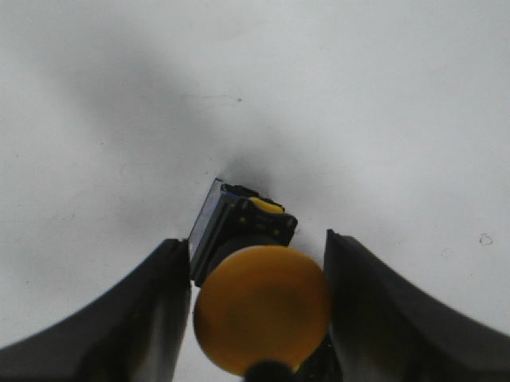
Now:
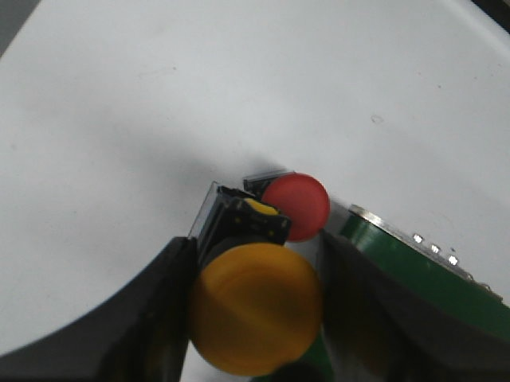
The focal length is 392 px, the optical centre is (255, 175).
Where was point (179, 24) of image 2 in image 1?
[281, 41]
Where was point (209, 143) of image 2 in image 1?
hidden
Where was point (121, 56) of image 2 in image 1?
[177, 66]
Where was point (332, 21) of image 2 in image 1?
[493, 101]
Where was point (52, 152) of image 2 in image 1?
[25, 187]
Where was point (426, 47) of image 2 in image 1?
out of view
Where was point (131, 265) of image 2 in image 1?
hidden
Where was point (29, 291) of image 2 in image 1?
out of view
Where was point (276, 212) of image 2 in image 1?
moved
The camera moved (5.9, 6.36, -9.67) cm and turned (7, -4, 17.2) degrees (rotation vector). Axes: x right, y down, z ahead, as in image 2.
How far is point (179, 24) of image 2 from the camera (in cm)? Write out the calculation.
Same point in image 1: (281, 41)
Lens distortion: small
Without the rotation = (281, 41) rotated by (-7, 4, -17.2) degrees = (274, 86)
Disparity in x = 274 - 179 = 95 px
Pixels from centre = 274 - 255 = 19 px
Depth = (focal length · move right - pixels from centre · move ahead) / disparity = (392 · 5.9 - 19 · (-9.67)) / 95 = (2312.8 - (-183.73)) / 95 = 2496.53 / 95 = 26.3 cm
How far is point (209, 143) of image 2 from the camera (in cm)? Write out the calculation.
Same point in image 1: hidden, so can't triangulate
Estimated depth ≈ 27.4 cm
